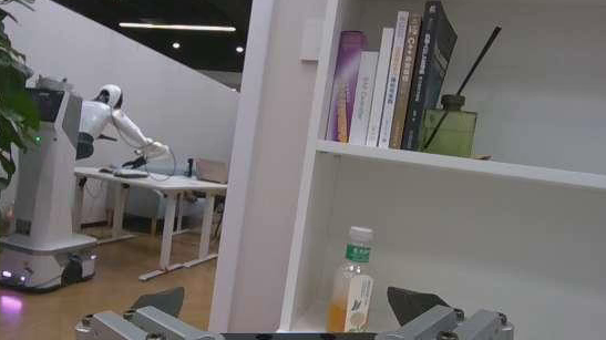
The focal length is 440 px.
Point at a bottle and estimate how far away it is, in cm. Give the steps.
Location: (352, 291)
Edge pixels: (334, 277), (373, 283)
Size in the image = √((373 − 334)² + (283 − 277)²) = 39 px
True size ≈ 6.5 cm
Depth = focal length × true size / size in the image = 440 × 6.5 / 39 = 73.3 cm
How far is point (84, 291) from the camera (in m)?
2.790
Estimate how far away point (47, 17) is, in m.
3.699
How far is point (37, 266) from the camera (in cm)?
259.6
